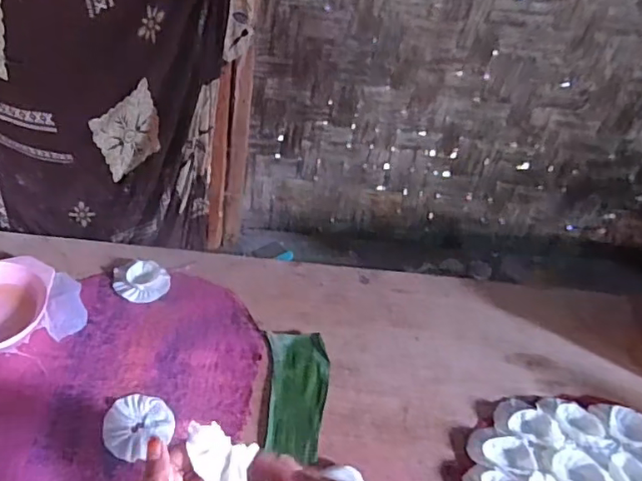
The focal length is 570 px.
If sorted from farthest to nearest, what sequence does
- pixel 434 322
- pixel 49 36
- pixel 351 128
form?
1. pixel 351 128
2. pixel 434 322
3. pixel 49 36

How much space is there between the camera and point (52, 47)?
24.88 inches

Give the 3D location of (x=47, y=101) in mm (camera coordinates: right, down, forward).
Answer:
(-356, -183, 678)

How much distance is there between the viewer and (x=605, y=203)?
3.409 ft

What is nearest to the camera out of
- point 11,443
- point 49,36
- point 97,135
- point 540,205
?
point 11,443

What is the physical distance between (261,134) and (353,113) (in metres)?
0.15

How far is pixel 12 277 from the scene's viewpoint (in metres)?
0.69

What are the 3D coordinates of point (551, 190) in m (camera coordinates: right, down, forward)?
(0.354, -0.083, 1.016)

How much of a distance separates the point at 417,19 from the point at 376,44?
0.199ft

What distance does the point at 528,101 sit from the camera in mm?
907

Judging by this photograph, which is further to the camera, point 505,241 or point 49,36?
point 505,241

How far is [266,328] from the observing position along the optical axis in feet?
2.45

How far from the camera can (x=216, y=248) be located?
927 mm

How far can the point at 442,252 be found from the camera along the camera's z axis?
3.529ft

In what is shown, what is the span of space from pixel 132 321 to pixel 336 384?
0.27 meters

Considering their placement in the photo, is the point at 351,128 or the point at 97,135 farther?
the point at 351,128

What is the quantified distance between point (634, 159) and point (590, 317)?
273 millimetres

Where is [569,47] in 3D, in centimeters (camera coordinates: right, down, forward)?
(32.1, -26.5, 85.1)

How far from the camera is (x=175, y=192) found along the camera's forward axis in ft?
2.55

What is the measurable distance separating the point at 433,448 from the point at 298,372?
166mm

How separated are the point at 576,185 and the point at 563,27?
0.28 metres

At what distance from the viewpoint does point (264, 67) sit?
83.2 cm

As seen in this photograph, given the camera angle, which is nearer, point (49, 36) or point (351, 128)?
point (49, 36)
